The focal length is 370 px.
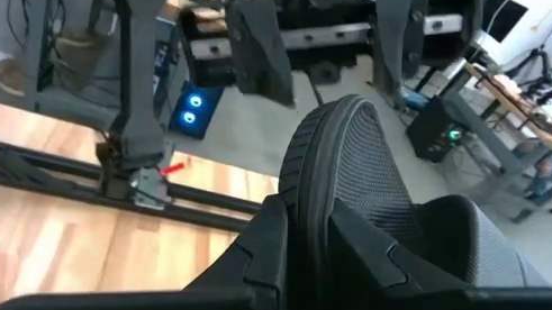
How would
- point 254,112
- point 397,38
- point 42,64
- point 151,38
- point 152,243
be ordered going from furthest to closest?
point 254,112
point 42,64
point 152,243
point 151,38
point 397,38

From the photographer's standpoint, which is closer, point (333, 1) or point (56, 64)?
point (333, 1)

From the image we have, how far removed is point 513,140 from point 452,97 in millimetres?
701

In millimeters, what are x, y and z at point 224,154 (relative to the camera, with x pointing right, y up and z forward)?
(-325, 4, 2316)

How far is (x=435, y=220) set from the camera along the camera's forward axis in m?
0.166

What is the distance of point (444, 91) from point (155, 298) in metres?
4.270

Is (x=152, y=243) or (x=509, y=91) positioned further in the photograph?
(x=509, y=91)

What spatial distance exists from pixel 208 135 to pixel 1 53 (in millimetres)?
1148

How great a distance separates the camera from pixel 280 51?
0.674 ft

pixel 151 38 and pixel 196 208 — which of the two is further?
pixel 196 208

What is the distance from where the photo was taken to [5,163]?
55.5 centimetres

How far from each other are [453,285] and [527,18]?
16.005 feet

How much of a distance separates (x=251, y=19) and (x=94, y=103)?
1.835 metres

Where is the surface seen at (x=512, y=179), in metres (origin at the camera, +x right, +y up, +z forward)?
(1.985, -0.203, 3.057)

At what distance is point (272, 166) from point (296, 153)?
2.338m

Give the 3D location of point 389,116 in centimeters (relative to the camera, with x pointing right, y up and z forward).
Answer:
(124.4, 42.5, 400.9)

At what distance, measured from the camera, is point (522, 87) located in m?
3.581

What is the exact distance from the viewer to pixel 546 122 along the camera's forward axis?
10.080 ft

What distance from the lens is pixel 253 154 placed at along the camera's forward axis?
246.2cm

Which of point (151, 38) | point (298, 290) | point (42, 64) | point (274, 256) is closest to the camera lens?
point (274, 256)

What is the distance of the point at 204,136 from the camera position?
2266mm

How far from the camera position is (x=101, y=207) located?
632 mm

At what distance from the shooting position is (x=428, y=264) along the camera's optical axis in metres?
0.067
